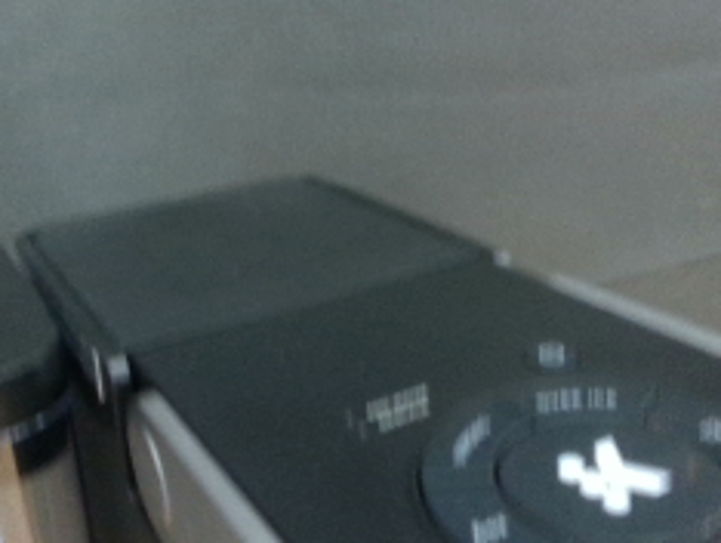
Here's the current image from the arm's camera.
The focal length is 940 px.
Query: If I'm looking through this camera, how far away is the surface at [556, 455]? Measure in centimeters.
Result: 17.2 centimeters
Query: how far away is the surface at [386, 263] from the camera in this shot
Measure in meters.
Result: 0.274 meters
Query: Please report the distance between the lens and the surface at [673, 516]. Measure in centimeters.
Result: 15.5 centimeters
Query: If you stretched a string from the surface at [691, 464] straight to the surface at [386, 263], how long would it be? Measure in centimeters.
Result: 12.3 centimeters
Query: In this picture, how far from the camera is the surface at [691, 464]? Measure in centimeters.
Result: 16.8 centimeters
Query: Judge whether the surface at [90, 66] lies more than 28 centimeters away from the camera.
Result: yes
